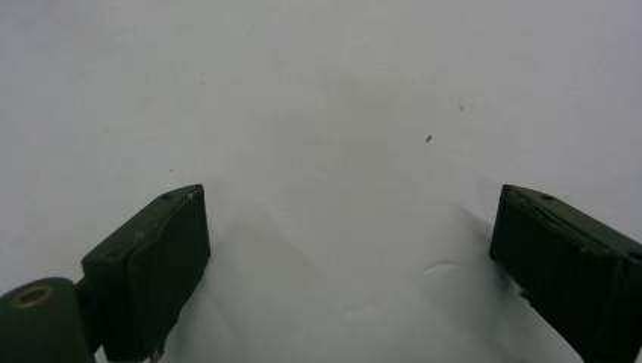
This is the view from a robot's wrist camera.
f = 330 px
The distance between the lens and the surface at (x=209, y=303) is 93 mm.
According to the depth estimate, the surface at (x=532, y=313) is 91 mm from the camera.
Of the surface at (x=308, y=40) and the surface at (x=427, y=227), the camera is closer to the surface at (x=427, y=227).
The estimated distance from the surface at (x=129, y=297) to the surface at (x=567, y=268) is 83 mm.
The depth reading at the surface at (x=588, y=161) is 113 mm.
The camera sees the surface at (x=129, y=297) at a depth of 57 mm.
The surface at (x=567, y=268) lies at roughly 65 mm from the camera.
